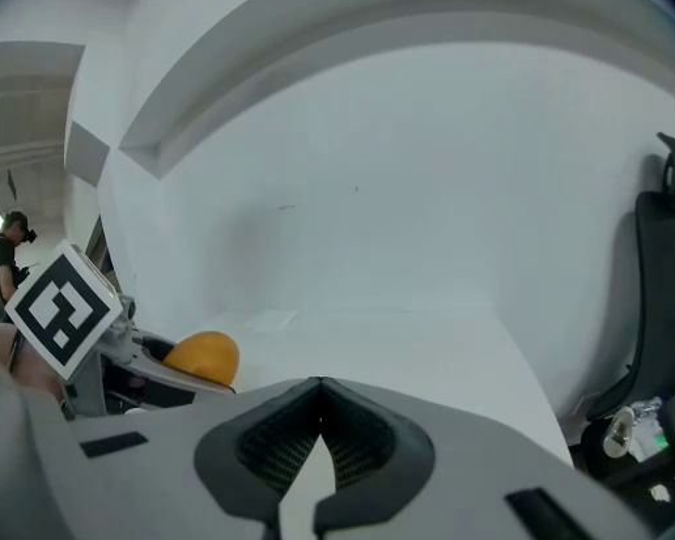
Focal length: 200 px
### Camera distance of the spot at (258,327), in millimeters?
491 millimeters

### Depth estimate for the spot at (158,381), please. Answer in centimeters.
9.7 centimeters

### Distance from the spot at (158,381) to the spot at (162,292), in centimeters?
75.7 centimeters

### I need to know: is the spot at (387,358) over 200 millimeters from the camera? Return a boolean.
true

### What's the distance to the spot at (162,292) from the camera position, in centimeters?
61.1 centimeters

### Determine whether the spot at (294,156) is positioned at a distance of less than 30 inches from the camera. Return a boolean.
true

